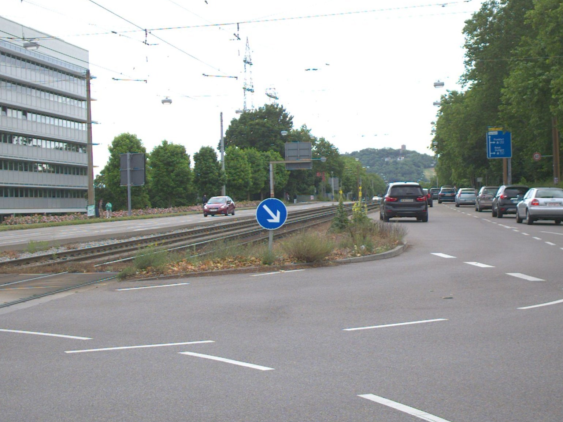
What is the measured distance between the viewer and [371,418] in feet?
26.9

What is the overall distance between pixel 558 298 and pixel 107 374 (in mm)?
8107

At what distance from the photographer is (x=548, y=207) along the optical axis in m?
46.1

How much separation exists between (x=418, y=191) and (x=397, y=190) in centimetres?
83

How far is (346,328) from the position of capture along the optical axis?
43.9ft

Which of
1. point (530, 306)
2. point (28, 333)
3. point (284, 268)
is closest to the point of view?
point (28, 333)

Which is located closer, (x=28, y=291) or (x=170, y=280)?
(x=28, y=291)

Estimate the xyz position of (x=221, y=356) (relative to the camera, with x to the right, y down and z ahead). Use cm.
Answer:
(-54, 130, 1127)

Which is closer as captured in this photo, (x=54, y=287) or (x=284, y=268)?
(x=54, y=287)

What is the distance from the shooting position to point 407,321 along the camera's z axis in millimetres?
14048

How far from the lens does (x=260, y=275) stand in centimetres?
2101

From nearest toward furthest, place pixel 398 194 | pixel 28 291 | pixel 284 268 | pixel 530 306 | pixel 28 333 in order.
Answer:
pixel 28 333
pixel 530 306
pixel 28 291
pixel 284 268
pixel 398 194

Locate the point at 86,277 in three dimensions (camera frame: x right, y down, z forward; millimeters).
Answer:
(-3394, 1153, 21850)

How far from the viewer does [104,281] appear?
20777 mm

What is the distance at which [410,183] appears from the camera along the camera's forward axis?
49.7m

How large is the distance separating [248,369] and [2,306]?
7.17m

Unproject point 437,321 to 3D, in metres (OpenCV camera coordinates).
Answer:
(1.73, 1.22, 13.96)

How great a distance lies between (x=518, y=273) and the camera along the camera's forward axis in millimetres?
20962

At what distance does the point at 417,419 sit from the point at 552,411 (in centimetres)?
100

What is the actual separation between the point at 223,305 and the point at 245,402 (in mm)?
7352

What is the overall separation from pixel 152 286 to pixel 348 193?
22778mm

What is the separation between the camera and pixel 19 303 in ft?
55.6
